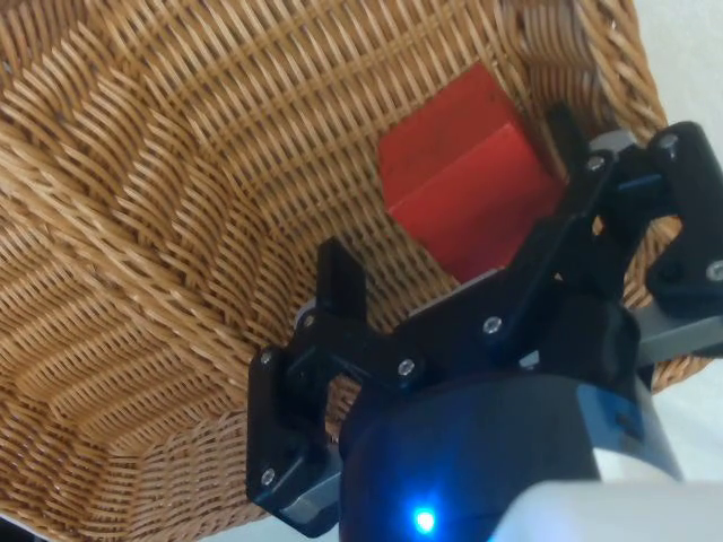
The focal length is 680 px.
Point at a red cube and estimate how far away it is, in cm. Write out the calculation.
Location: (476, 219)
Edge pixels: (406, 230), (525, 137)
Span in pixels = √((525 − 406)² + (230 − 137)²) = 151 px
Physical span ≈ 5.3 cm
Depth = focal length × physical span ÷ span in pixels = 680 × 5.3 ÷ 151 = 23.9 cm
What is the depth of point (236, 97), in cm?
26.7
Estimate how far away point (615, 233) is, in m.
0.18
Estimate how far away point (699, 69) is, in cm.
26.2
